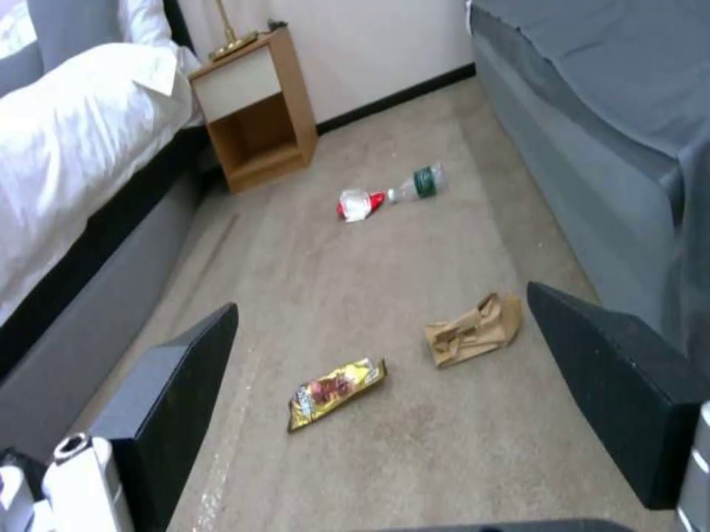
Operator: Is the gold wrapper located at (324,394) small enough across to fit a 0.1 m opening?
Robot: Yep
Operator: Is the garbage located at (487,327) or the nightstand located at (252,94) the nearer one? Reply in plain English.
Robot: Looking at the garbage located at (487,327) and the nightstand located at (252,94), the camera sits closer to the garbage.
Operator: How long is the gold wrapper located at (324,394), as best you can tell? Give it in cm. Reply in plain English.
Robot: End to end, the gold wrapper located at (324,394) spans about 19.9 cm.
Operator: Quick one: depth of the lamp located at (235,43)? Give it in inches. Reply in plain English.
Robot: The lamp located at (235,43) sits 60.4 in from the camera.
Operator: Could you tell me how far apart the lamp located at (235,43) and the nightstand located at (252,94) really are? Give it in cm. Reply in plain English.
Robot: The distance of the lamp located at (235,43) from the nightstand located at (252,94) is about 17.0 cm.
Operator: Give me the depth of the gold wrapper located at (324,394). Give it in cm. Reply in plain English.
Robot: Measured from the camera, the gold wrapper located at (324,394) is 71.9 cm away.
